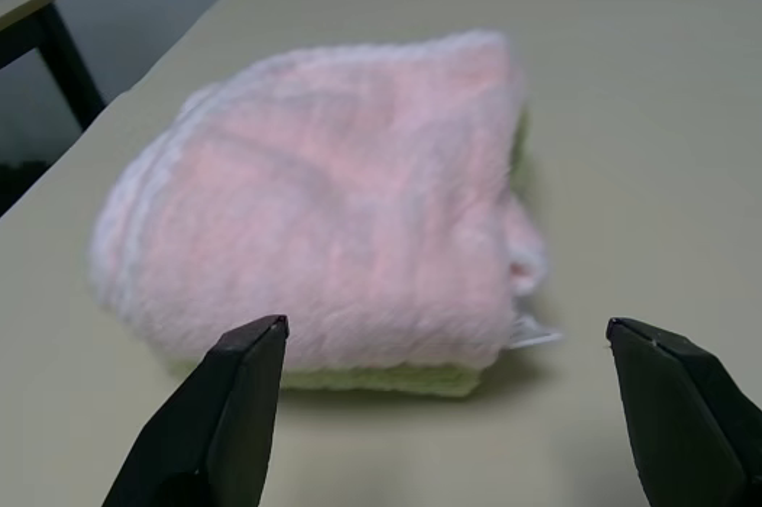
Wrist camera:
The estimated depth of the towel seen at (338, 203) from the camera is 175mm.
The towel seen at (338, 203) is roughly 146mm across.
